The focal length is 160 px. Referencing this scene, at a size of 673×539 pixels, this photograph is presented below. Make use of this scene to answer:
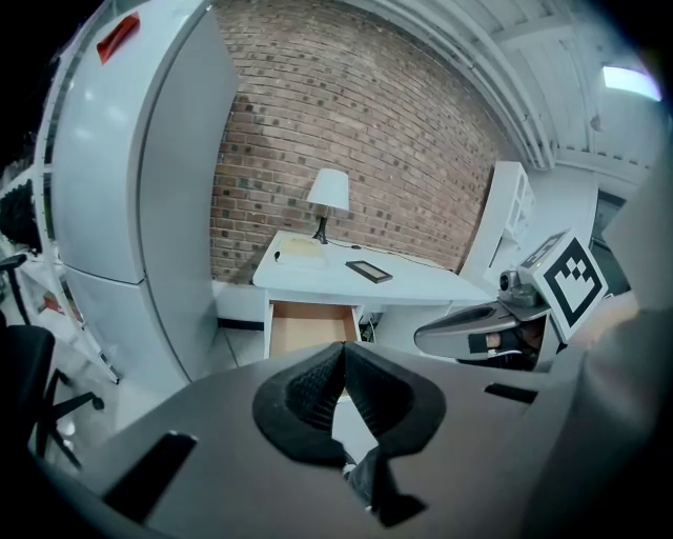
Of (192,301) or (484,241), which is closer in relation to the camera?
(192,301)

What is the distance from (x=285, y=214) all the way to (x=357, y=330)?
71.1 centimetres

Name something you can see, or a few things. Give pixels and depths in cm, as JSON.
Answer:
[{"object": "open drawer", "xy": [308, 326], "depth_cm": 57.4}]

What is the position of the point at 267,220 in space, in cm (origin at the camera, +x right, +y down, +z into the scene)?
(-40.3, -26.9, 82.9)

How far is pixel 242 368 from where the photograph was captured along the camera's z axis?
0.066 m

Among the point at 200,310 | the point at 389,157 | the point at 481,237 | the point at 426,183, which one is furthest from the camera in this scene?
the point at 481,237

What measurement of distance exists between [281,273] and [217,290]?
30.86 inches

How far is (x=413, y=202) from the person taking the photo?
103.5 centimetres

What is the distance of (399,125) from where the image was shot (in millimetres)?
775

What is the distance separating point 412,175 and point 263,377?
1.243 meters

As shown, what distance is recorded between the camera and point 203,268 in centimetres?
68.3

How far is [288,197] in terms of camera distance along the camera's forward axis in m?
0.812

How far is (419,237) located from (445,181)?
0.508 m

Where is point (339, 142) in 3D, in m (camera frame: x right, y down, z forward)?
(-0.001, -0.701, 0.751)

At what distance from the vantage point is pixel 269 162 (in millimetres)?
705

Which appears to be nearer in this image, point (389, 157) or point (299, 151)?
point (299, 151)

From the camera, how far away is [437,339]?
0.446 feet

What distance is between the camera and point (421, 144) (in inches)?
33.89
